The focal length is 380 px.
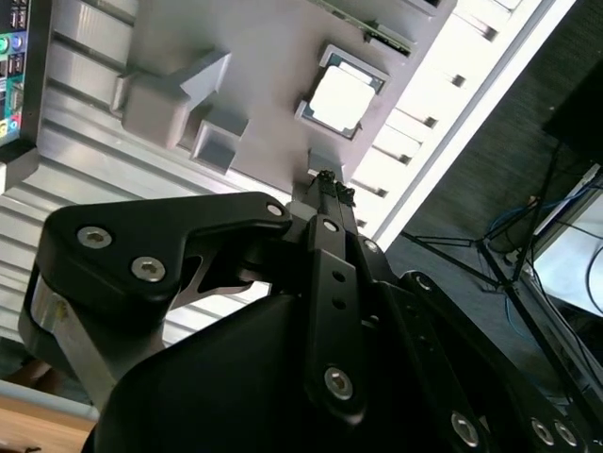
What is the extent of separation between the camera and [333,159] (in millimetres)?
346

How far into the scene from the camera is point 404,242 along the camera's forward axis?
55.29 inches

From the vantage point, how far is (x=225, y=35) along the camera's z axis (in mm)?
295

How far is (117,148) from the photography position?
0.355 m

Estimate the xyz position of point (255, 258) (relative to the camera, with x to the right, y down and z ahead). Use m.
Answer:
(-0.013, 0.010, 0.109)

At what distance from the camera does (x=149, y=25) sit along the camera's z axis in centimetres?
29.4

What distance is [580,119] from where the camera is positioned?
105.8 cm

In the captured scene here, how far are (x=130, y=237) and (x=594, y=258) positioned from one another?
155.7cm

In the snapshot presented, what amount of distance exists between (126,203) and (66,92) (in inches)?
12.39

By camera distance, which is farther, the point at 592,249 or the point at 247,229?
the point at 592,249

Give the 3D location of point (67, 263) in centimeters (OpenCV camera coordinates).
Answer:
(-4.3, 0.7, 6.9)

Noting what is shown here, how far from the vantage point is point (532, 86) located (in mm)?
1093

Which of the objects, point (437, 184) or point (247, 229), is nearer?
point (247, 229)

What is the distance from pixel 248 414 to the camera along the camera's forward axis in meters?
0.058

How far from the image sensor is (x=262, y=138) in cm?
33.8

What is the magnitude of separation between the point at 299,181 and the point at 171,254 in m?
0.286

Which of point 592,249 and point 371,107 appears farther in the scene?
point 592,249

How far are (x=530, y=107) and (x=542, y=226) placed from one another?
364 millimetres

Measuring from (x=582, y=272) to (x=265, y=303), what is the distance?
1.558 m

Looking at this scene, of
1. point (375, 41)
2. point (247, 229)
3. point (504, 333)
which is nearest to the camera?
point (247, 229)

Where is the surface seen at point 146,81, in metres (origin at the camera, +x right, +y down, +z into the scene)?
(-0.076, -0.071, 0.185)

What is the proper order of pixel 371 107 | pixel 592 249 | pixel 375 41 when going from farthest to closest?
pixel 592 249 > pixel 371 107 > pixel 375 41

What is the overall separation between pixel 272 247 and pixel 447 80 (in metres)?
0.275
